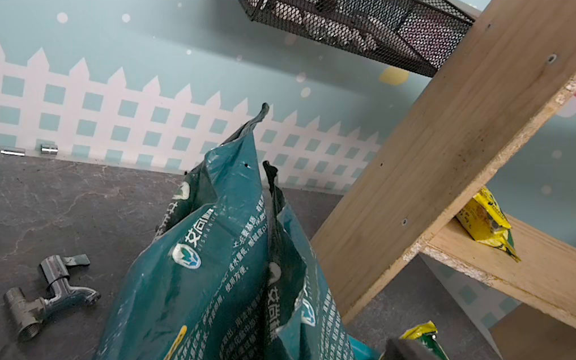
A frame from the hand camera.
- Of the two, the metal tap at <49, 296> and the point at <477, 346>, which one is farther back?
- the point at <477, 346>
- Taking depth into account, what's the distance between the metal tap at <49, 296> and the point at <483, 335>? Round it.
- approximately 0.78 meters
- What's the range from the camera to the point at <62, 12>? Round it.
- approximately 0.46 meters
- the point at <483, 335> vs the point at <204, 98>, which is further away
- the point at <483, 335>
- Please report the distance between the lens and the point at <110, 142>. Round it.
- approximately 0.62 meters
